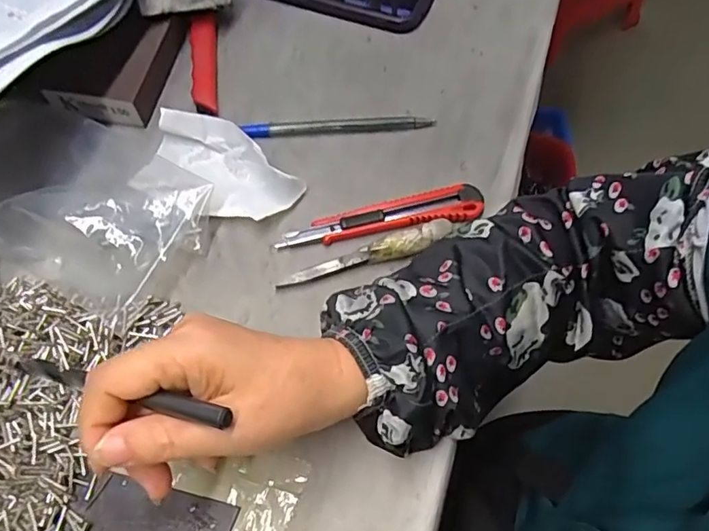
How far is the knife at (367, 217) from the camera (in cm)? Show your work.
Edges: (283, 235), (484, 199)
Physical size across the line of sight ≈ 13.5 cm
Size in pixels = sqrt((484 - 283)^2 + (235 - 199)^2) = 204 px
Focal length ≈ 540 px
Depth = focal length * physical size / size in pixels = 540 * 13.5 / 204 = 35.7 cm
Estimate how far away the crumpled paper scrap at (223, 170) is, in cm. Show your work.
Edges: (161, 108), (281, 213)
Physical size across the line of sight ≈ 10.6 cm
Size in pixels = sqrt((281 - 161)^2 + (213 - 108)^2) = 159 px
Depth = focal length * physical size / size in pixels = 540 * 10.6 / 159 = 36.0 cm
